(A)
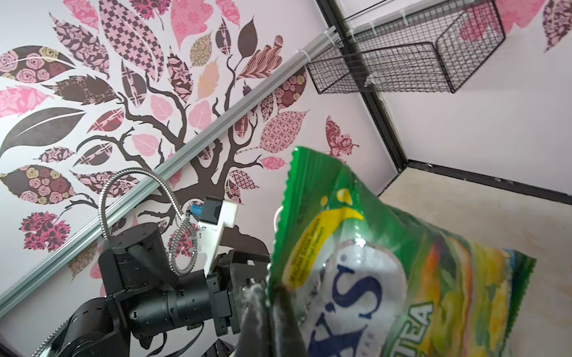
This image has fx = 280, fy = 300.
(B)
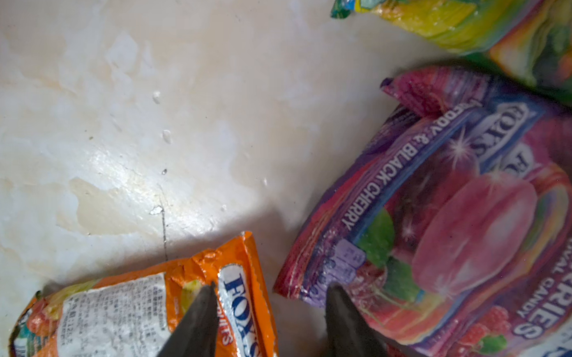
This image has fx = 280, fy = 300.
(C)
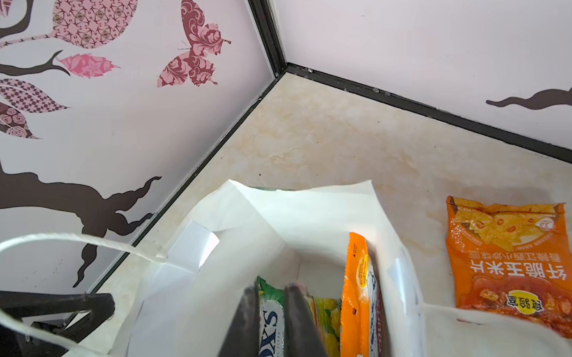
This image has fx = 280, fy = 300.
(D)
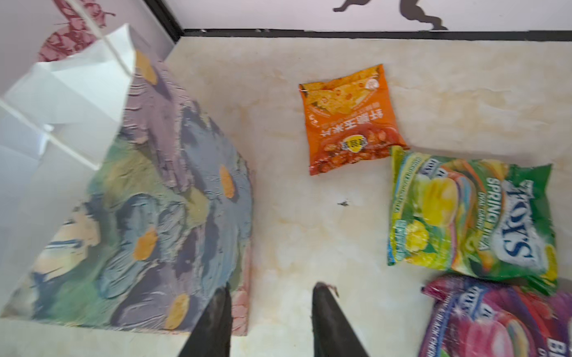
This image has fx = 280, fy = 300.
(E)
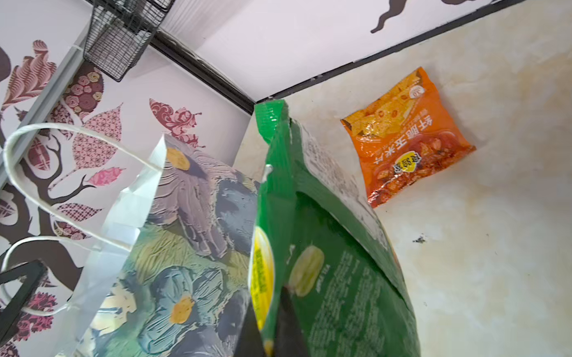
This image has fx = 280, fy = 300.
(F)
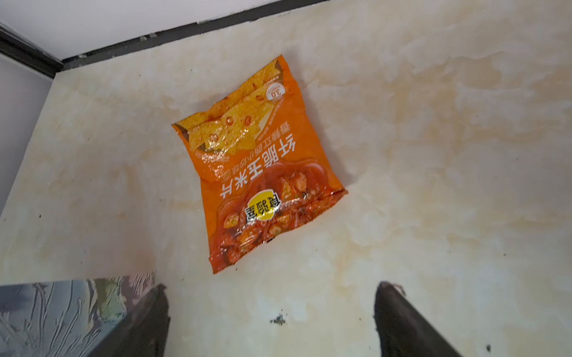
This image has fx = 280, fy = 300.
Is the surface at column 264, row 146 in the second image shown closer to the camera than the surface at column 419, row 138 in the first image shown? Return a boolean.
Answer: true
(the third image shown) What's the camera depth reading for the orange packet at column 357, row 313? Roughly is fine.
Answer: 28 cm
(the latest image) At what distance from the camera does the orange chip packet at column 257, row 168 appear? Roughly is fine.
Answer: 26 cm
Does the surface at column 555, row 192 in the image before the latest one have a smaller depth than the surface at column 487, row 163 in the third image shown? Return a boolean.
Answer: true
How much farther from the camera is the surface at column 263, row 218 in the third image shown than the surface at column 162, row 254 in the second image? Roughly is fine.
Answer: 14 cm
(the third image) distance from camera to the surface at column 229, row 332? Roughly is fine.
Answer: 8 cm
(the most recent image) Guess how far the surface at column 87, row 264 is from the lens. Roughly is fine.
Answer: 34 cm
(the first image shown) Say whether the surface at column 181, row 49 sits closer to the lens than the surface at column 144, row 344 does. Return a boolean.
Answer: false
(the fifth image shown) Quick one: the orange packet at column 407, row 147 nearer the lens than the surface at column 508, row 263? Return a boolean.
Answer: false
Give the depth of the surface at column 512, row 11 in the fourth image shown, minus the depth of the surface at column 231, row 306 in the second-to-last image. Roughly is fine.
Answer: 16 cm
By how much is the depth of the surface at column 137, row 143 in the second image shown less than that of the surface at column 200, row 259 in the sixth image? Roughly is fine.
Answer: 14 cm
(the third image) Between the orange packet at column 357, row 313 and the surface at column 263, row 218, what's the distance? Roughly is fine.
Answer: 12 cm
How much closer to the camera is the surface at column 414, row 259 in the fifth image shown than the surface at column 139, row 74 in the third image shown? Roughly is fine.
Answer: 14 cm
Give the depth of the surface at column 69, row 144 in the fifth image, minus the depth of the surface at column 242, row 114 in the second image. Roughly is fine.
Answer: 46 cm
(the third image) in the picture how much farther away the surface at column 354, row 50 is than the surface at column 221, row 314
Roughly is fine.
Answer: 26 cm
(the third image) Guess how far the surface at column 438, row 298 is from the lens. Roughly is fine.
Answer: 39 cm
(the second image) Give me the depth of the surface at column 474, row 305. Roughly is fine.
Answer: 12 cm
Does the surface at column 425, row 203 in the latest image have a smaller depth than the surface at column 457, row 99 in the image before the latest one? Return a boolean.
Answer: true
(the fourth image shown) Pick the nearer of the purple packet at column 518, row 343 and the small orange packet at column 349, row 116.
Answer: the purple packet
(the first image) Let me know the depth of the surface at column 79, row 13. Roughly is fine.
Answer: 50 cm
